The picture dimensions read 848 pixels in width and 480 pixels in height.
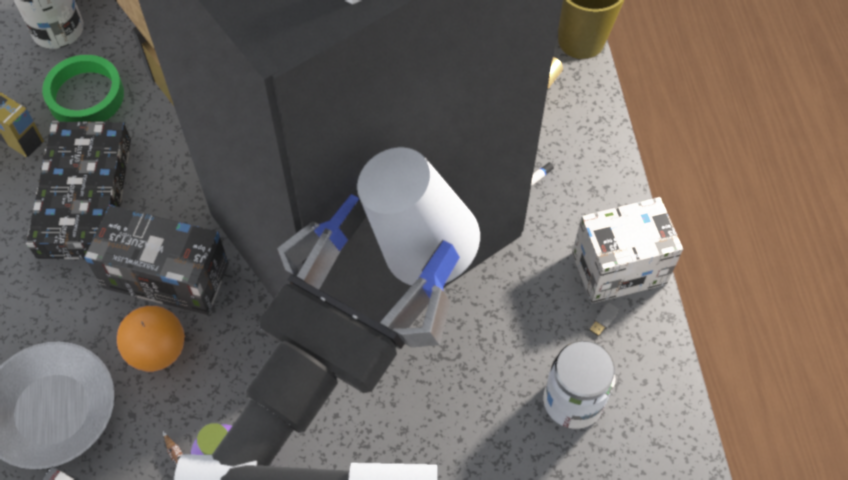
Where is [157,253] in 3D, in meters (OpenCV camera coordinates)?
(-0.289, 0.015, 1.190)

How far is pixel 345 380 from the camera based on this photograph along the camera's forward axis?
2.786ft

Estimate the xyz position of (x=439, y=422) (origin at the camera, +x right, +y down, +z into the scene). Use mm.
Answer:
(17, 197, 1180)

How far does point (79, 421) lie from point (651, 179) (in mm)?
1557

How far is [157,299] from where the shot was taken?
1.24 m

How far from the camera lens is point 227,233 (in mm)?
1273

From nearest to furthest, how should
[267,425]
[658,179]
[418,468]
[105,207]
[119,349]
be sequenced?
[418,468] → [267,425] → [119,349] → [105,207] → [658,179]

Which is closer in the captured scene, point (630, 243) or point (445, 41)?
point (445, 41)

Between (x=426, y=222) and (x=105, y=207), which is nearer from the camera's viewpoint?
(x=426, y=222)

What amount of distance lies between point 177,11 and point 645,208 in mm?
577

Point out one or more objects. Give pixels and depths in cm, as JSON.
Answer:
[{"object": "plate", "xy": [52, 404], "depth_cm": 118.5}, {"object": "jar", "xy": [579, 384], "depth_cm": 109.8}]

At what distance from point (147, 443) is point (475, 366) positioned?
0.36 metres

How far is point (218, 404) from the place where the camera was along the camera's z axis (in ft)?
3.90

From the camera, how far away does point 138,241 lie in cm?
119.7

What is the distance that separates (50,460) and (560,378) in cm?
53.5

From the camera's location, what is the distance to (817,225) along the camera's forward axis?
236.8 centimetres

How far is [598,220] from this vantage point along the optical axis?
120.0cm

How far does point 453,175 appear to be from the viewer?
3.438 feet
